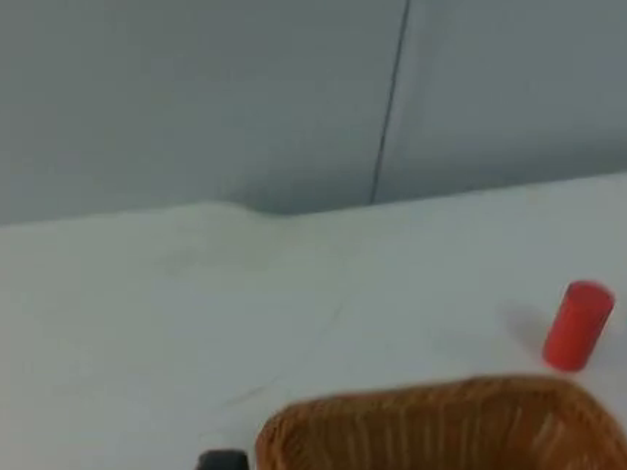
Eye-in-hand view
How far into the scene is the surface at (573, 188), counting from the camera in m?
About 0.781 m

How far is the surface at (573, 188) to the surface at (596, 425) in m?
About 0.325 m

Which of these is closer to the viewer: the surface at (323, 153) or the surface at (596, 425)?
The surface at (596, 425)

